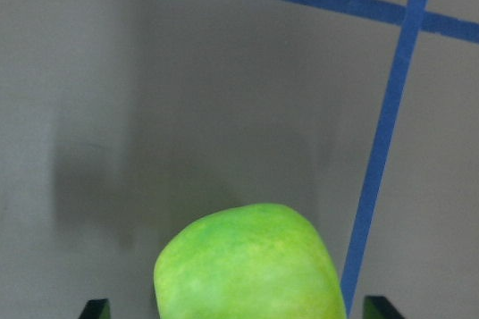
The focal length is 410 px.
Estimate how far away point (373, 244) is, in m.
0.228
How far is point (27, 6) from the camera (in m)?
0.175
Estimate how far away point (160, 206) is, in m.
0.202
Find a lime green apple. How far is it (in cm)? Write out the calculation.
Pixel: (246, 281)
Endpoints: (155, 287), (339, 287)
Span in the image = 339 - 155 = 184 px
True span ~ 7.0 cm
Depth = focal length * true span / span in the image = 410 * 7.0 / 184 = 15.6 cm
